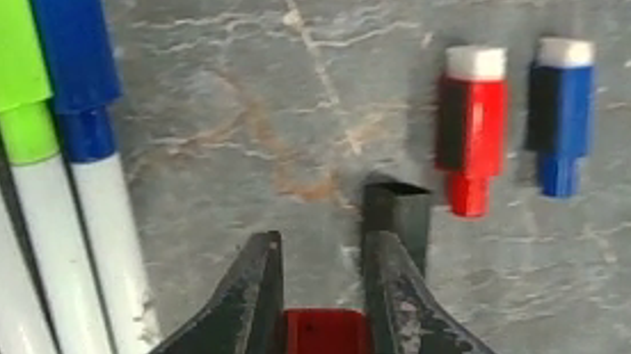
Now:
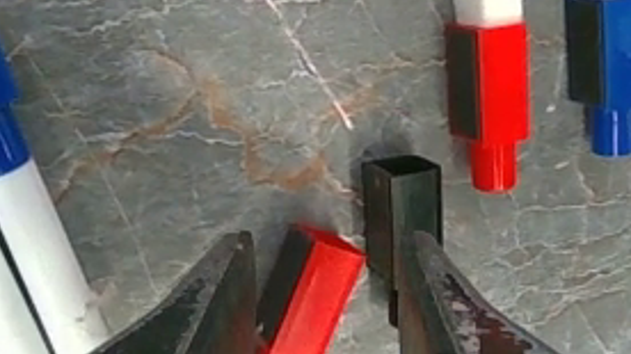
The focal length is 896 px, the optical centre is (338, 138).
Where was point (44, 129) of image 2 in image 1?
[121, 128]
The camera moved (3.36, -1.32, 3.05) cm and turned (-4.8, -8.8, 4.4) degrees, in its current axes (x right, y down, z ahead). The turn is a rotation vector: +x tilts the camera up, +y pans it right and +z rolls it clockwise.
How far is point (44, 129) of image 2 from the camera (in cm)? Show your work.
Match in image 1: (121, 128)
Lens distortion: small
Without the rotation = (121, 128) rotated by (4.8, 8.8, -4.4) degrees = (259, 65)
Shift in x = 259 - 44 = 215 px
Pixels from centre = 259 - 338 = -79 px
Depth = (focal length * move right - pixels from centre * move ahead) / shift = (896 * 3.36 - (-79) * 3.05) / 215 = (3010.56 - (-240.95)) / 215 = 3251.51 / 215 = 15.1 cm
